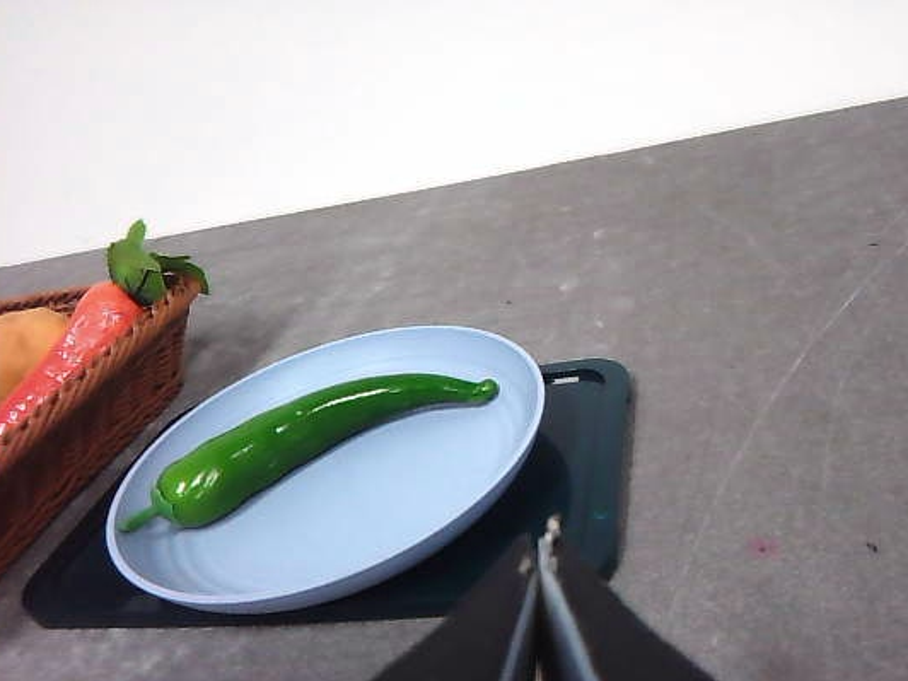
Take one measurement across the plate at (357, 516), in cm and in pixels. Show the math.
True size ≈ 19.1 cm
Edge pixels: (115, 563), (542, 380)
Apparent size = √((542 − 115)² + (563 − 380)²) = 465 px
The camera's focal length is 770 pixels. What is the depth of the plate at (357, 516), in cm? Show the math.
Depth = focal length × true size ÷ apparent size = 770 × 19.1 ÷ 465 = 31.6 cm
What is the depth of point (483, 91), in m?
0.71
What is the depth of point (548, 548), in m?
0.12
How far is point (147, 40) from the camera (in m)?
0.72
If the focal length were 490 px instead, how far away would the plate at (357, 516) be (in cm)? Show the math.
Depth = focal length × true size ÷ apparent size = 490 × 19.1 ÷ 465 = 20.1 cm
